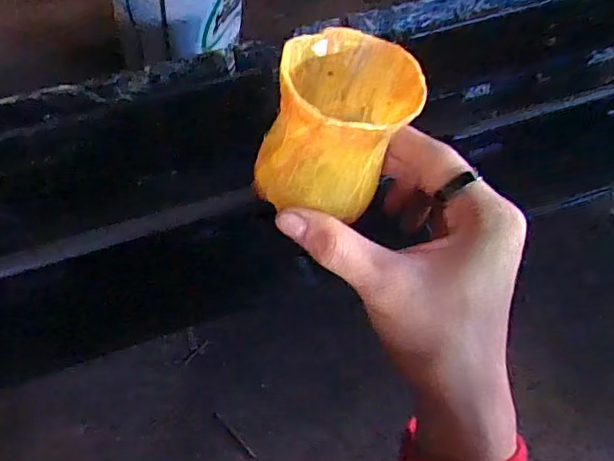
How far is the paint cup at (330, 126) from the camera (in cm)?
23.2
